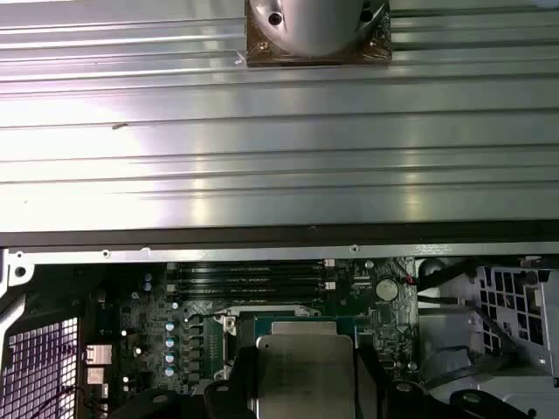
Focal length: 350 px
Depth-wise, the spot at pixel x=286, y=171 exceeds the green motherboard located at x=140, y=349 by 53 millimeters.
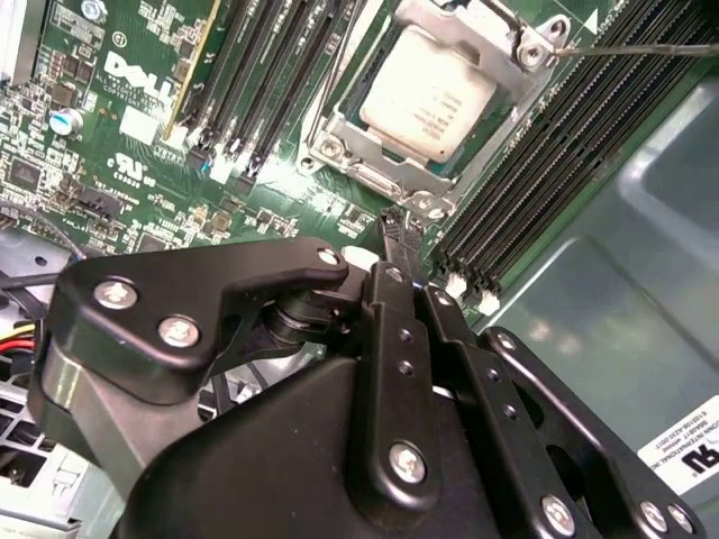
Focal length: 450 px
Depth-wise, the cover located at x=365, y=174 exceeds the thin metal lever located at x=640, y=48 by 59 millimeters.
